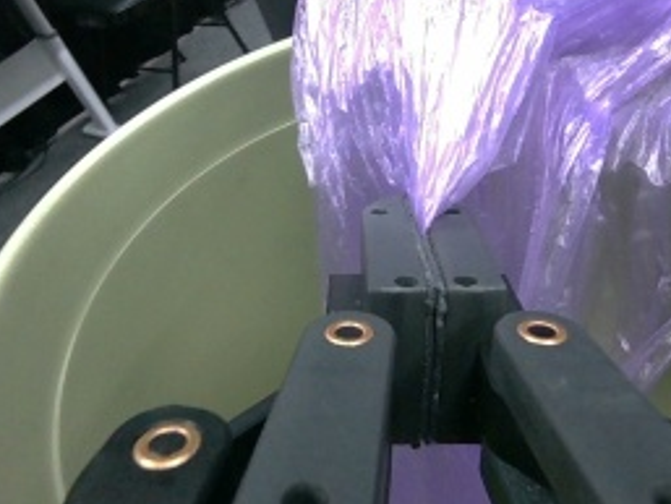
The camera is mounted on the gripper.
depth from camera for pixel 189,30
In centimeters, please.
227.5
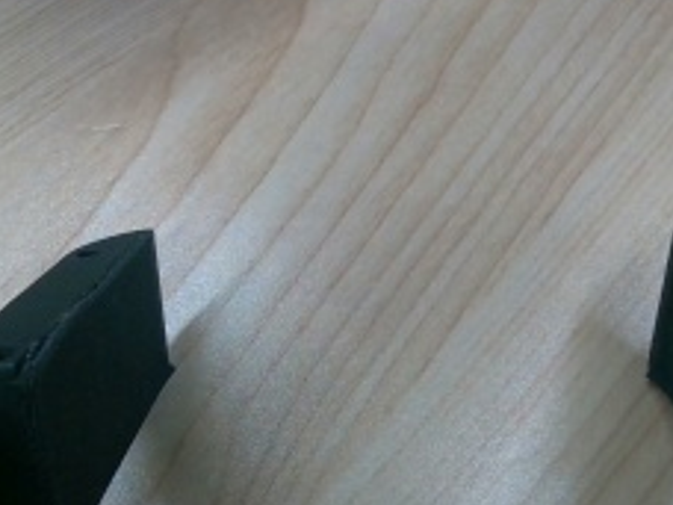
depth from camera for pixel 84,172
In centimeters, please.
12.2
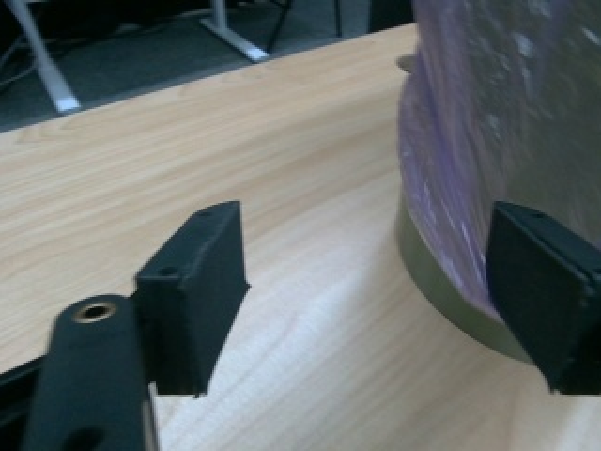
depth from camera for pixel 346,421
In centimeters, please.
17.4
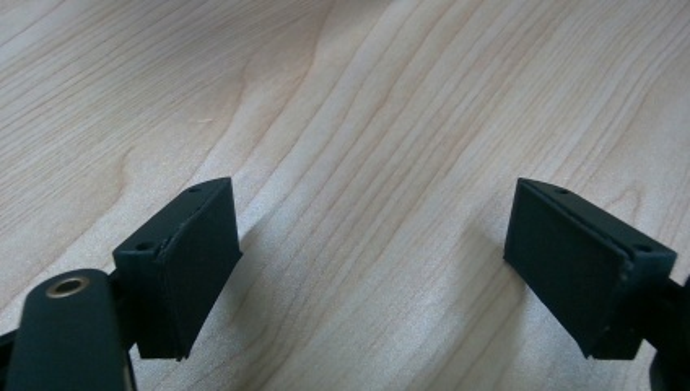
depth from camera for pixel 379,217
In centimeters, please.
10.9
